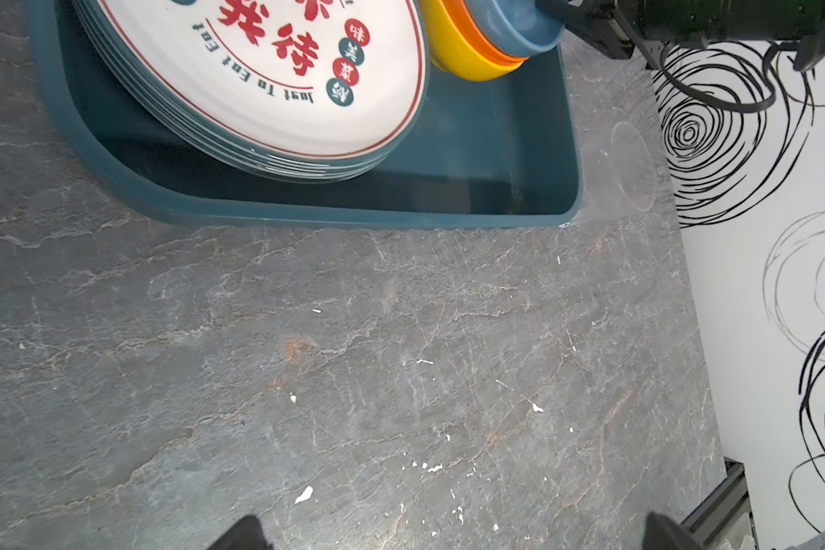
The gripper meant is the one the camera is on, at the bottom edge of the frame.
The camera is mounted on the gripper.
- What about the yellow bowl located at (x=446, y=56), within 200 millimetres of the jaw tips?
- No.
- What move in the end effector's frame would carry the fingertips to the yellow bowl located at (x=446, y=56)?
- Left: 3 millimetres, up: 89 millimetres, forward: 322 millimetres.
